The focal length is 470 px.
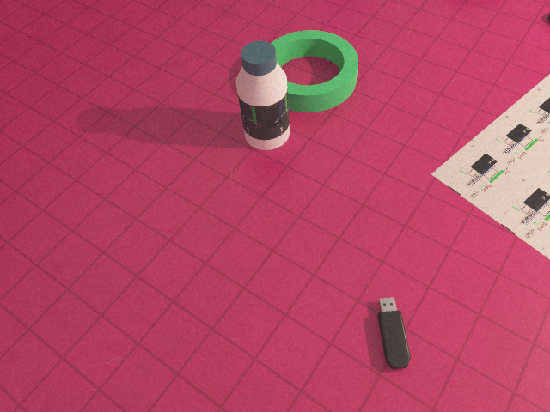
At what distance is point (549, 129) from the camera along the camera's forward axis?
0.466 m

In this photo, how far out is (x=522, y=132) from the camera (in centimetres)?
46.5

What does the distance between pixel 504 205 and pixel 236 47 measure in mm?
346

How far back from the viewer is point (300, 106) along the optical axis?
49.3cm

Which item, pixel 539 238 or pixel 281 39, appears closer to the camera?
pixel 539 238

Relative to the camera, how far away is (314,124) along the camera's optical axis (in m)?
0.489

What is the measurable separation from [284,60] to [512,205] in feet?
0.944

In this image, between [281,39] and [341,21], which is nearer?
[281,39]

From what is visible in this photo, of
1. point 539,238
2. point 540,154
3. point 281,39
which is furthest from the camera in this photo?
point 281,39

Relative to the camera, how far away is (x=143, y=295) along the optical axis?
0.394m

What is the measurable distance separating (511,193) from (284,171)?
0.684ft

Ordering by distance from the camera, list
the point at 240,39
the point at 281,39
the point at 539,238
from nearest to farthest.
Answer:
the point at 539,238, the point at 281,39, the point at 240,39

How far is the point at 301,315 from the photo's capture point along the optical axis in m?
0.376

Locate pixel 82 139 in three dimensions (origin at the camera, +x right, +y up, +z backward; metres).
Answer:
(-0.204, 0.070, -0.498)

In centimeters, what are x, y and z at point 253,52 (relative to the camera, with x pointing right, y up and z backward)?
(-1.9, 13.1, -40.2)

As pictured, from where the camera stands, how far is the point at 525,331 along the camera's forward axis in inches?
14.09

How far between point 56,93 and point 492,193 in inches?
18.82

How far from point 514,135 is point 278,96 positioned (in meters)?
0.239

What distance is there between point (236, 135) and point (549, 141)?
1.010ft

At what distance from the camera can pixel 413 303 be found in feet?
1.232

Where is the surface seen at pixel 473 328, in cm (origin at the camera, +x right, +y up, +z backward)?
(15.3, -9.4, -36.2)

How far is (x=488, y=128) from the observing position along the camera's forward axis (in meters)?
0.471
